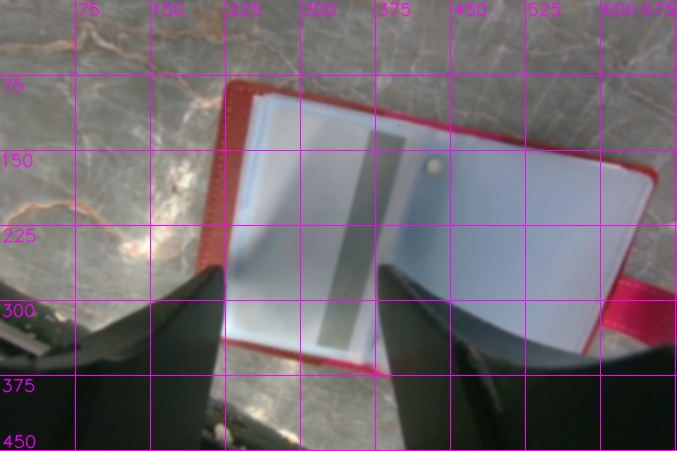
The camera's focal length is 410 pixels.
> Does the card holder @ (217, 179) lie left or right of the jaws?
Left.
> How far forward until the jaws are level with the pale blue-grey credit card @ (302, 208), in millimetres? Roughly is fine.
Approx. 23 millimeters.
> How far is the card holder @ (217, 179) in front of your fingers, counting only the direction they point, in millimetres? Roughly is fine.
About 32 millimeters, forward only.
